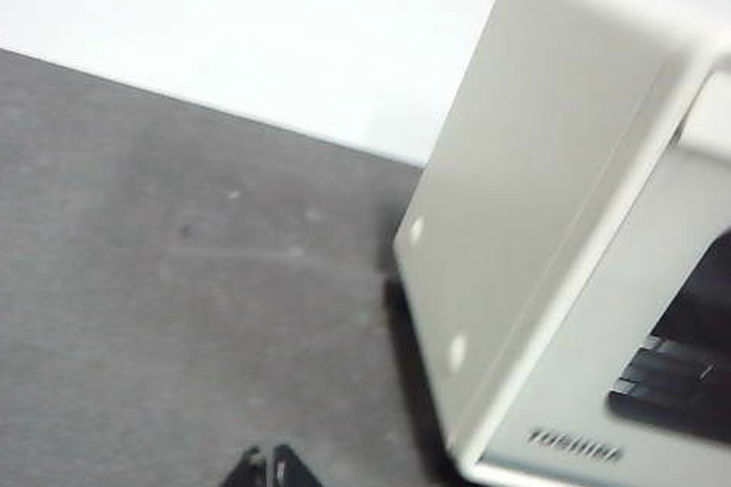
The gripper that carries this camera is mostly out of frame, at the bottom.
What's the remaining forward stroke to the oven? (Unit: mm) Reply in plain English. The oven is 129 millimetres ahead.
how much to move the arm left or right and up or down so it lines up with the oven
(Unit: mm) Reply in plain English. Needs 102 millimetres right and 1 millimetre up to point at the oven.
